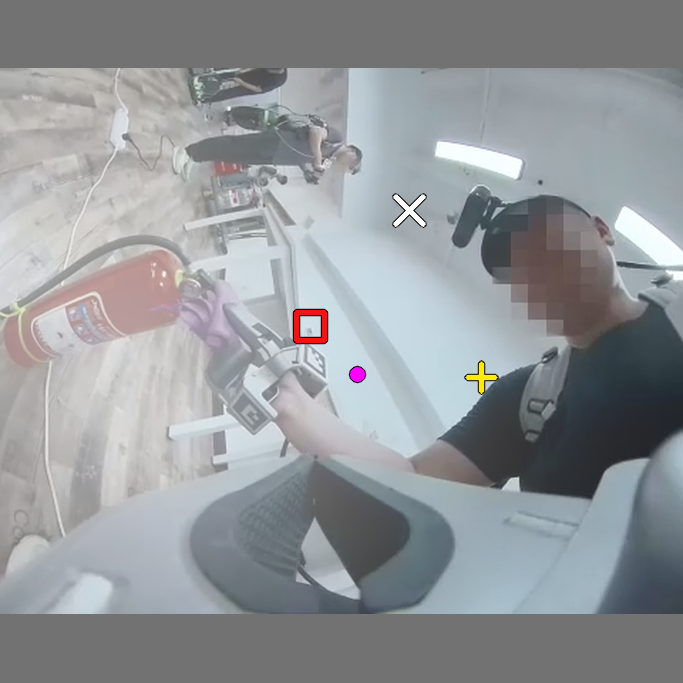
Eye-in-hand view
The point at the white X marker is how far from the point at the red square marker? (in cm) 273 cm
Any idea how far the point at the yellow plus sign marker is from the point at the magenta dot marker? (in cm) 101 cm
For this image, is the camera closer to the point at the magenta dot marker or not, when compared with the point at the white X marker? Yes
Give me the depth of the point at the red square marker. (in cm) 200 cm
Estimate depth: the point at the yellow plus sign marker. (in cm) 162 cm
